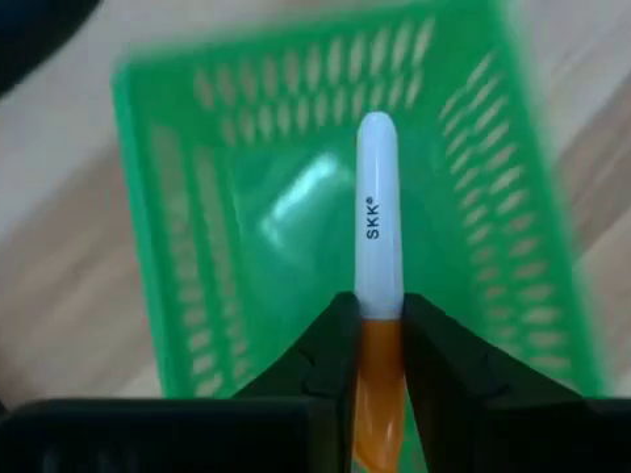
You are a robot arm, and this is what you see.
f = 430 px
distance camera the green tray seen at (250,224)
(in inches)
The green tray seen at (250,224) sits about 6.9 in away.
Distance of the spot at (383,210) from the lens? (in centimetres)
Estimated at 10.5 cm.
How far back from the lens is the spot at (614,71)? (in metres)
I'd say 0.169 m.
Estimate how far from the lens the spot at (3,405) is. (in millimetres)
Close to 174 mm.
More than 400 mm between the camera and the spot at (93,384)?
no
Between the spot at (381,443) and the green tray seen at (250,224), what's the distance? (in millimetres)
Just about 104 mm.
